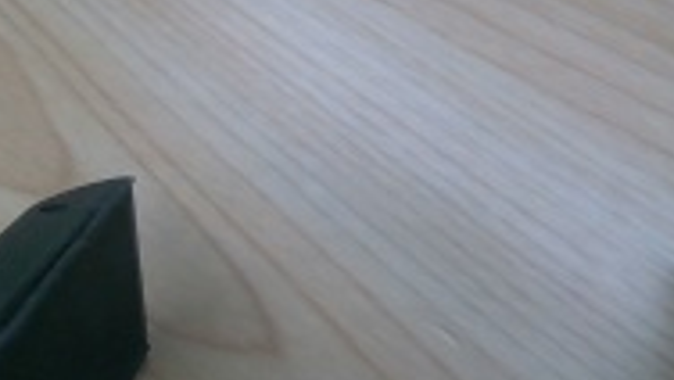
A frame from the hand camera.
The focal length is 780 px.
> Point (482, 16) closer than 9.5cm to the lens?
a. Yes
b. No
b
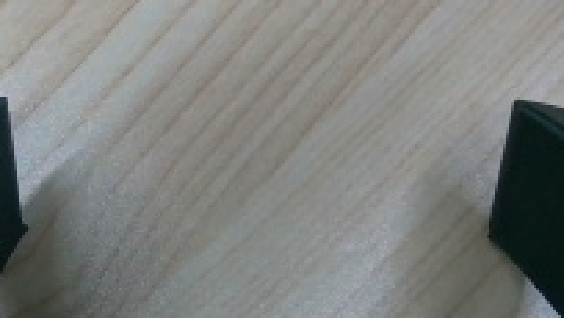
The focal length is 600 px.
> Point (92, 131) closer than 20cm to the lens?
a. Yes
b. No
a
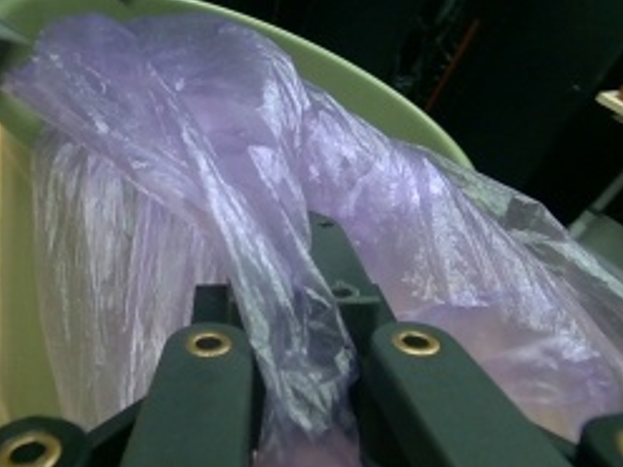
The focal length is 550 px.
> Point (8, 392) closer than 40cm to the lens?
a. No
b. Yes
b
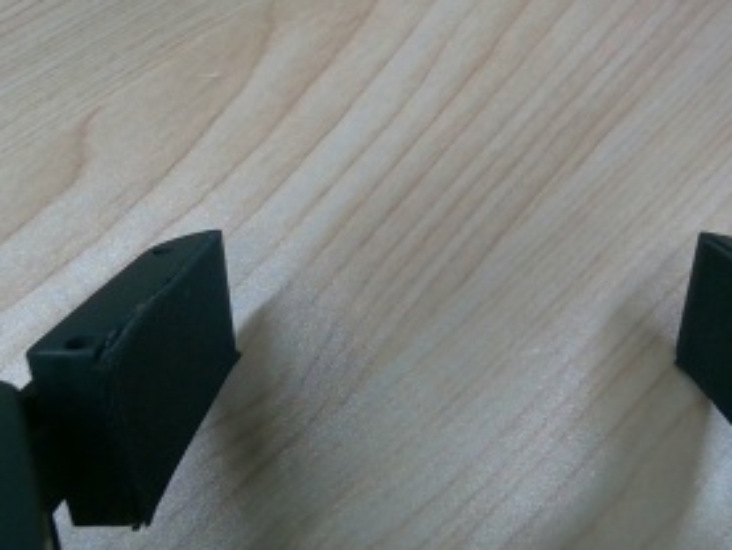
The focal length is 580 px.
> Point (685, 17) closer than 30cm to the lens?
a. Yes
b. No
a
